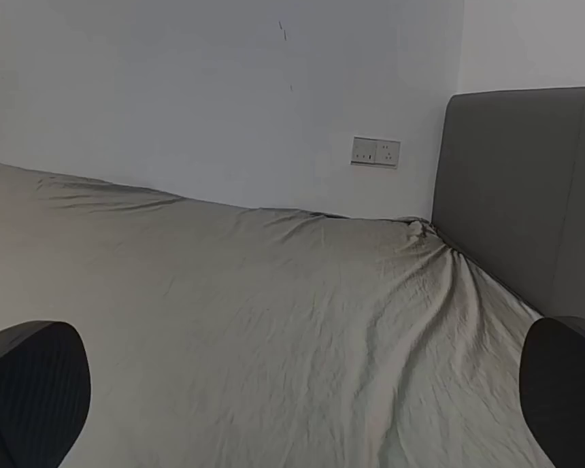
Query: Any idea how far the point at (502, 78) is from the point at (135, 18)? [millimeters]
Result: 1298mm
Query: Which of the point at (475, 56) and the point at (577, 33) is the camera farther from?
Result: the point at (475, 56)
Query: The point at (135, 18) farther than the point at (502, 78) by? [millimeters]
Result: 211mm
Query: whats closer to the camera the point at (347, 9) or the point at (222, 278)
Result: the point at (222, 278)
Query: Can you tell how far the point at (46, 258) is from the camera? [millimeters]
Result: 749mm
Query: What distance separates the point at (577, 33) from the point at (475, 56)? [millimeters]
Result: 539mm
Query: How far would I have to move to get from the point at (222, 278) to the point at (46, 258) in a straight line? [millimeters]
Result: 394mm
